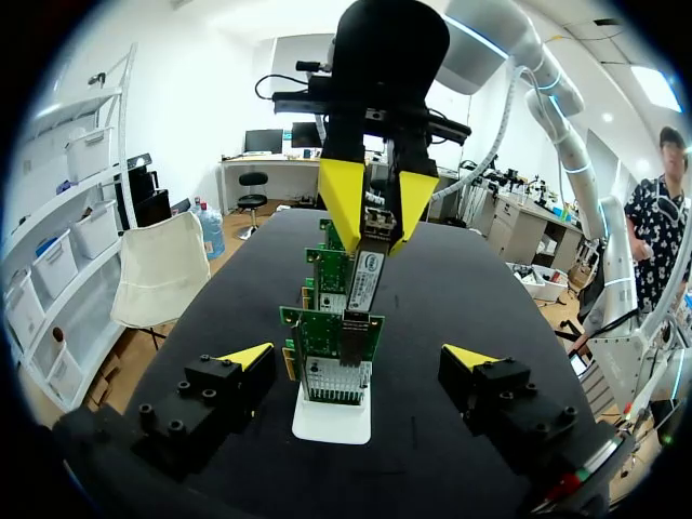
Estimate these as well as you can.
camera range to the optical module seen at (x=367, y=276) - 11 cm
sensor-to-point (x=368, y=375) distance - 16 cm
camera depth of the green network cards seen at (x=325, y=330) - 14 cm
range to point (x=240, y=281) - 38 cm
